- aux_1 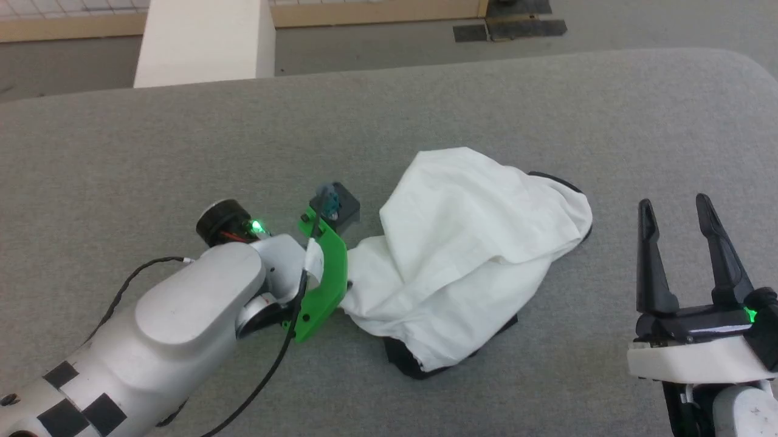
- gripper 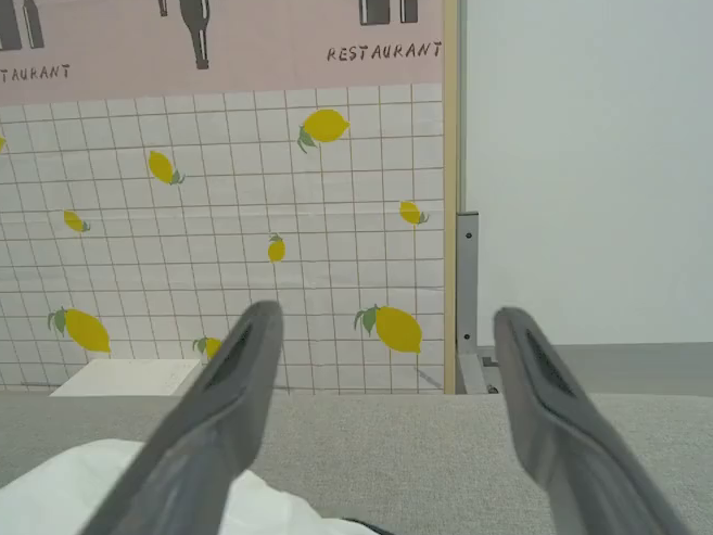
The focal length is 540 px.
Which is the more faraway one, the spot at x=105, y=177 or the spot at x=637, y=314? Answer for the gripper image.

The spot at x=637, y=314 is more distant.

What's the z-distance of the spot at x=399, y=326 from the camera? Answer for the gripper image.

I'd estimate 0.970 m.

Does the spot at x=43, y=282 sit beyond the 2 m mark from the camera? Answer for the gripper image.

no

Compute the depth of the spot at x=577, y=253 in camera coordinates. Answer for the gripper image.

About 1.095 m.

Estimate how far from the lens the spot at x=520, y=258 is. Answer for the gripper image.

The camera is 1.112 m from the spot at x=520, y=258.

